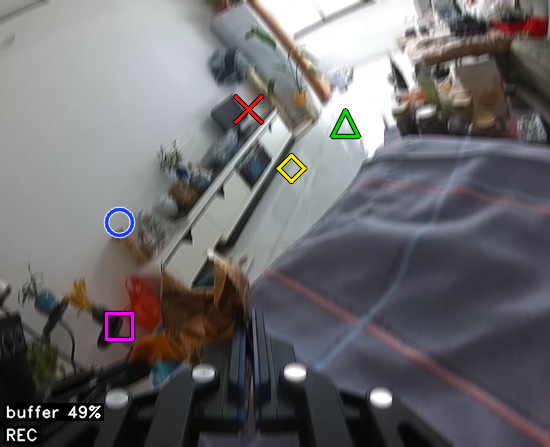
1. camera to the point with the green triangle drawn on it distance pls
251 cm
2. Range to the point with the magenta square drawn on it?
131 cm
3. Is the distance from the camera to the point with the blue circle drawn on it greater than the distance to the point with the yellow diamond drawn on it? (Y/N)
N
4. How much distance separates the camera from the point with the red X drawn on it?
286 cm
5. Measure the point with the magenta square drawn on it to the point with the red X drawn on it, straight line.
246 cm
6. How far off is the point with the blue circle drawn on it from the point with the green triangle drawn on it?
213 cm
